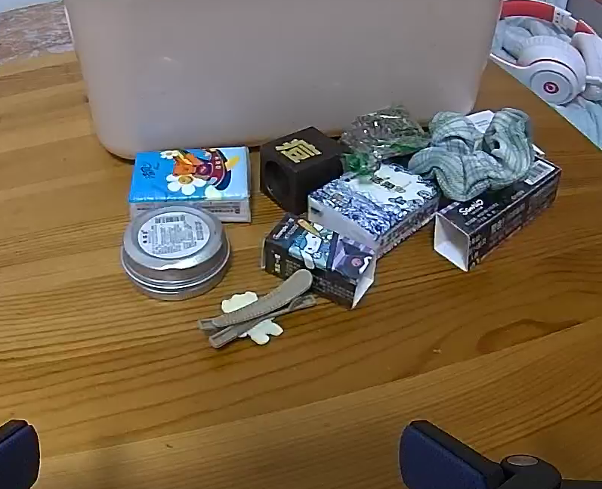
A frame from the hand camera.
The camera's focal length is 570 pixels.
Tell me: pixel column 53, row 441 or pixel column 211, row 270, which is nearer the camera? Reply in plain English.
Measured from the camera, the closer of pixel column 53, row 441 and pixel column 211, row 270 is pixel column 53, row 441.
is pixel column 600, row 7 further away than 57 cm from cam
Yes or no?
Yes
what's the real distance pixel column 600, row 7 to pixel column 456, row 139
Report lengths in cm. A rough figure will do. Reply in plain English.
The 3D distance between pixel column 600, row 7 and pixel column 456, row 139 comes to 63 cm.
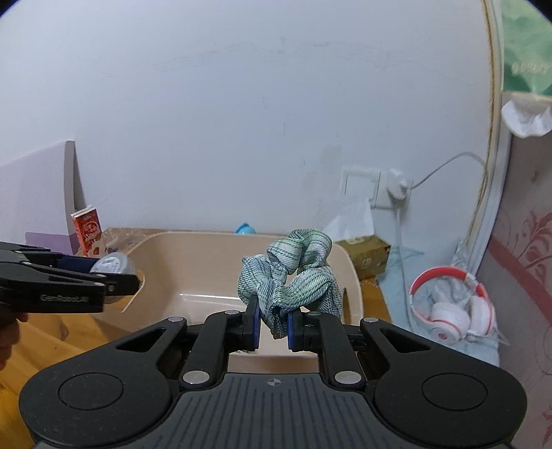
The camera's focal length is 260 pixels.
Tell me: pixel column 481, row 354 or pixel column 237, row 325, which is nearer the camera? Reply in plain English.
Measured from the camera, the closer of pixel column 481, row 354 and pixel column 237, row 325 is pixel column 237, row 325.
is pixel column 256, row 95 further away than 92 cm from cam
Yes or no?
No
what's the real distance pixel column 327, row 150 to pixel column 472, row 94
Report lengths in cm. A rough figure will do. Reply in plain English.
The 3D distance between pixel column 327, row 150 and pixel column 472, row 94 comes to 40 cm.
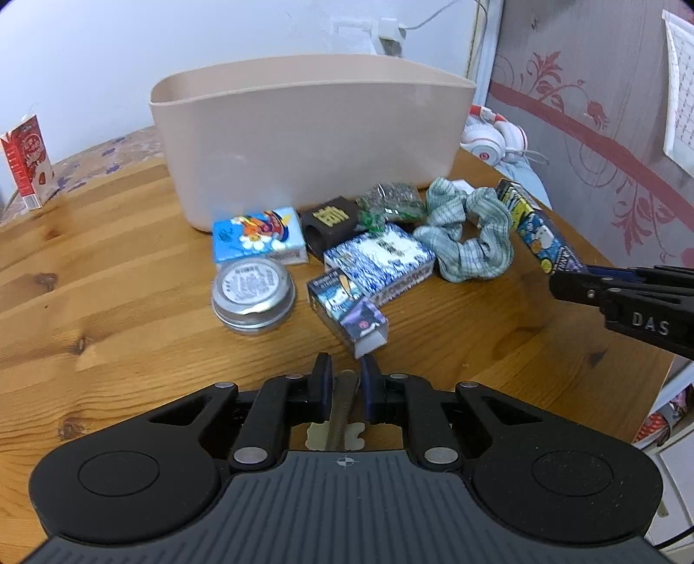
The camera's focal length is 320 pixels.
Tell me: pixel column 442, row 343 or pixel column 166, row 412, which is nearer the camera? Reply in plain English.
Measured from the camera, the closer of pixel column 442, row 343 and pixel column 166, row 412 is pixel column 166, row 412.
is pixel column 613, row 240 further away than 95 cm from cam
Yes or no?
No
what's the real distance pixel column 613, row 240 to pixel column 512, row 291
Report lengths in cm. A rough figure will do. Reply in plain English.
The 3D distance between pixel column 613, row 240 and pixel column 512, row 291 comes to 51 cm.
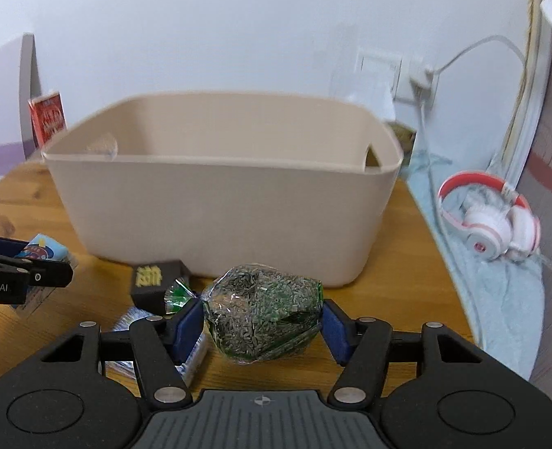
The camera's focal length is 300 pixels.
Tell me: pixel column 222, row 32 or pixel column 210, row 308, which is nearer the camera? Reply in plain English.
Measured from the camera, the closer of pixel column 222, row 32 and pixel column 210, row 308 is pixel column 210, row 308.
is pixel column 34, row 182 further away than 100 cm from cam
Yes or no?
No
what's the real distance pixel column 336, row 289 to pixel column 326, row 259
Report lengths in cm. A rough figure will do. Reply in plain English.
The 3D distance between pixel column 336, row 289 and pixel column 326, row 259 comes to 5 cm.
